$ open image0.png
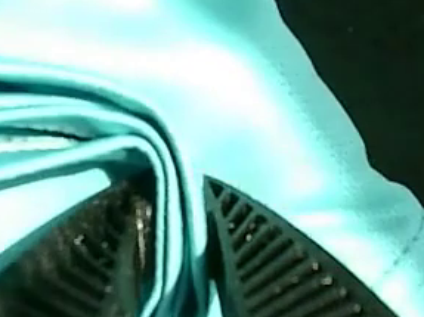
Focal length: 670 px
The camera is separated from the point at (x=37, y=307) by 0.097 m.
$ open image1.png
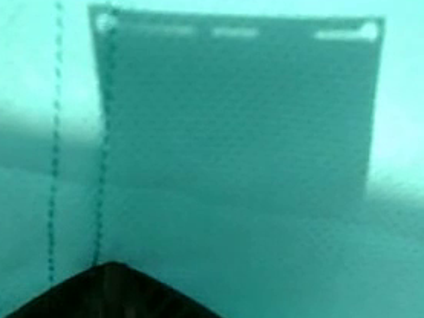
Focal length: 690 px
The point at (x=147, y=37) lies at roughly 0.114 m from the camera.
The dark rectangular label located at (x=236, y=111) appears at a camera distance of 0.120 m.
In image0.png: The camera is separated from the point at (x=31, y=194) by 0.131 m.
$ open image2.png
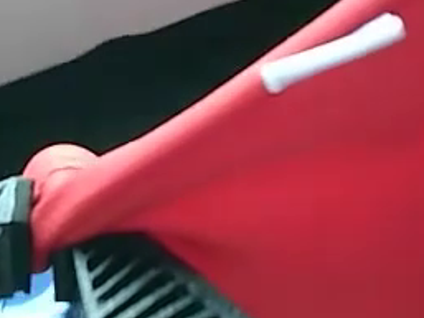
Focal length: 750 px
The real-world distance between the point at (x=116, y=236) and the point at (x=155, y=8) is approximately 0.500 m.
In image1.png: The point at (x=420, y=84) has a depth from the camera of 0.121 m.
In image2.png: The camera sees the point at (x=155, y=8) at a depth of 0.600 m.
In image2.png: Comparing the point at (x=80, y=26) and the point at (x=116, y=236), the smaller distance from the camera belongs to the point at (x=116, y=236).
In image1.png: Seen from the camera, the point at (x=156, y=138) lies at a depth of 0.120 m.
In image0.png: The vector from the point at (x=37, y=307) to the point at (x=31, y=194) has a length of 0.038 m.
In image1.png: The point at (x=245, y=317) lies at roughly 0.134 m from the camera.
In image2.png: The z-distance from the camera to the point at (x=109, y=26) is 0.606 m.
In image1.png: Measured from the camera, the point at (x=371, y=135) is 0.123 m away.
